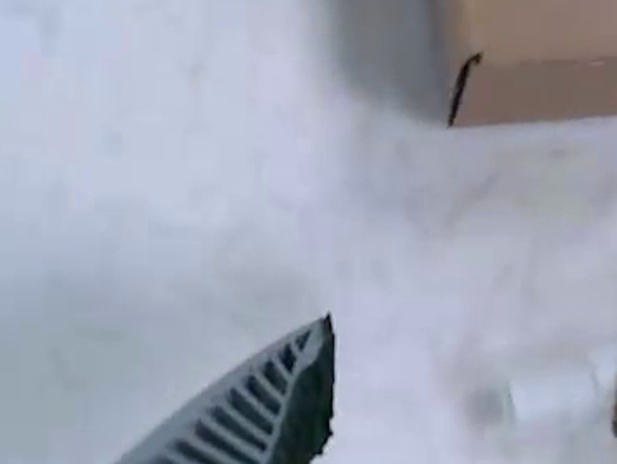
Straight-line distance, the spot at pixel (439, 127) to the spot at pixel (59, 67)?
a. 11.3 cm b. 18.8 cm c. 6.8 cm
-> a
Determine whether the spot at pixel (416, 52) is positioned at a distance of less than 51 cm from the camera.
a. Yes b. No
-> a
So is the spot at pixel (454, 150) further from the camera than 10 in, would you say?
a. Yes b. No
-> b
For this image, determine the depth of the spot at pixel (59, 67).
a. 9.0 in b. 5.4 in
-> a
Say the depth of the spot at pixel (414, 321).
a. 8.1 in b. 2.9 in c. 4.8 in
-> a
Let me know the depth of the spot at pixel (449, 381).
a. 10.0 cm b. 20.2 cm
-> b
